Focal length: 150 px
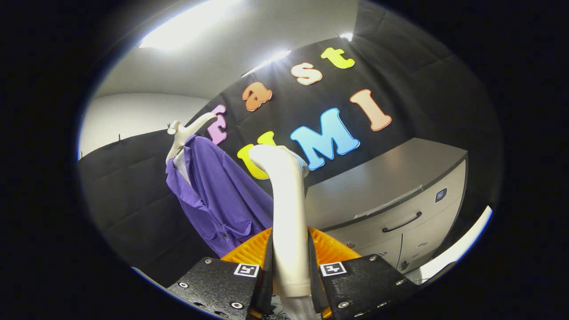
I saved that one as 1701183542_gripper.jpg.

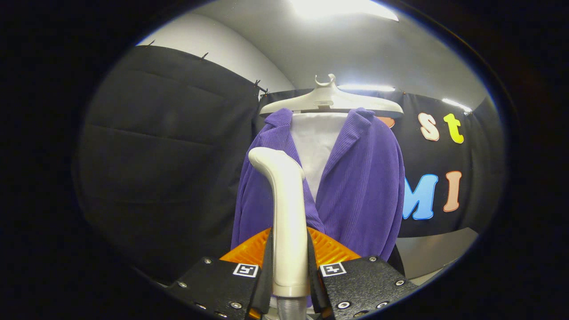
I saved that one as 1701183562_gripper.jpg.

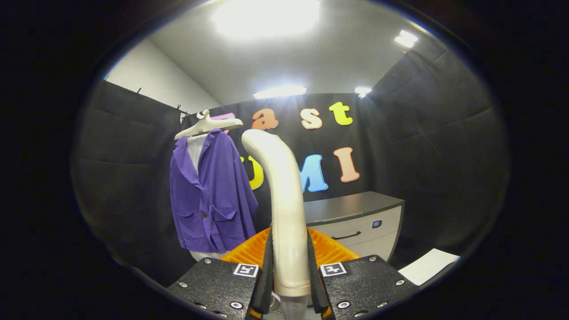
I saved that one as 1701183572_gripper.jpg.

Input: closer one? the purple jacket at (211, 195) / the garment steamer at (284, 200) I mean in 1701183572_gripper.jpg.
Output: Going with the garment steamer.
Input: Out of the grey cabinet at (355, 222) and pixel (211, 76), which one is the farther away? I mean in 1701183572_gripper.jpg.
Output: Pixel (211, 76), I'd say.
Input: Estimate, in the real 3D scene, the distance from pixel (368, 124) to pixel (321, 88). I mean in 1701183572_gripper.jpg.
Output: Around 2564 mm.
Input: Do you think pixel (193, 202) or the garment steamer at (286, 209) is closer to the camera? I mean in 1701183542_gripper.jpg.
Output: The garment steamer at (286, 209) is closer to the camera.
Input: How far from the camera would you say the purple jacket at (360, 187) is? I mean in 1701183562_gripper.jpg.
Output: It's roughly 220 mm from the lens.
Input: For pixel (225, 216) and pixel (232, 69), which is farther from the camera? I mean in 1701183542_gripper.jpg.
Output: That would be pixel (232, 69).
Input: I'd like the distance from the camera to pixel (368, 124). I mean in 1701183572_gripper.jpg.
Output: I'd estimate 1002 mm.
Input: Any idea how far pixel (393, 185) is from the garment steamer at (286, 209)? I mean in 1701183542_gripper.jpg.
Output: About 334 mm.
